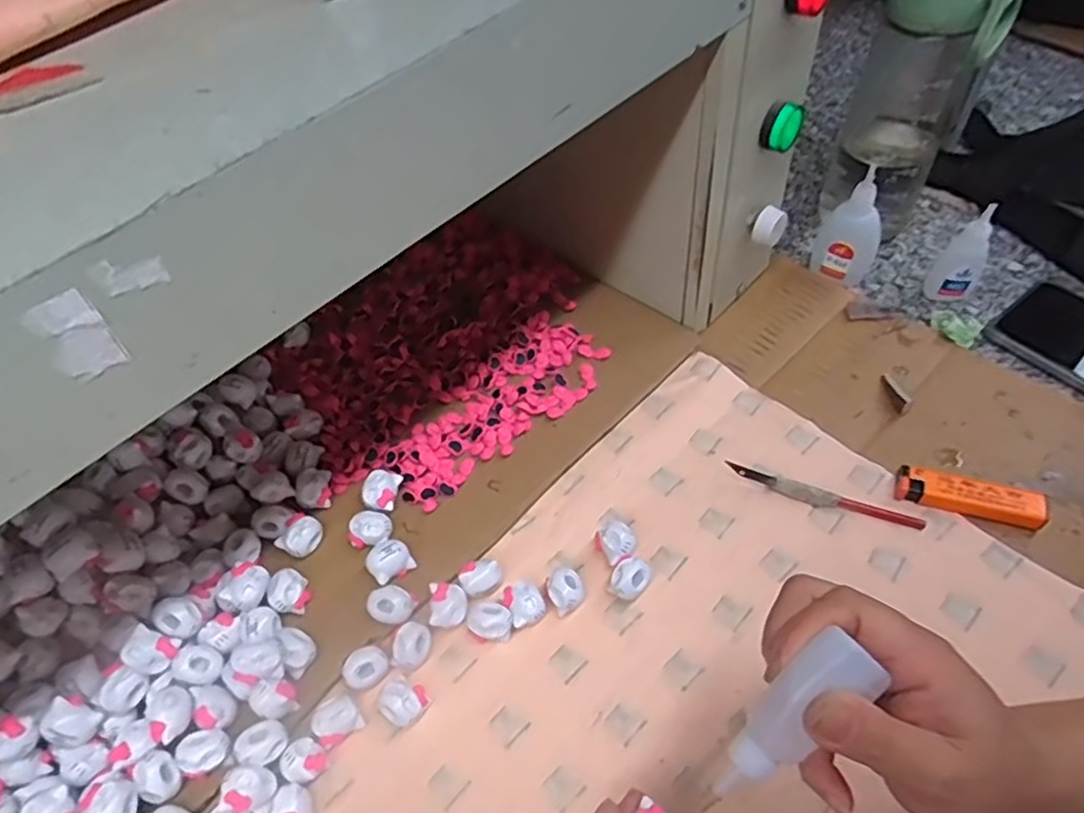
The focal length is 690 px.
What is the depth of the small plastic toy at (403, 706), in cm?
37.0
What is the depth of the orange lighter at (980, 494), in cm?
42.1
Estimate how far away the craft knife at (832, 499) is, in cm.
43.2
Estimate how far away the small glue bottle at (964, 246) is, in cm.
50.3
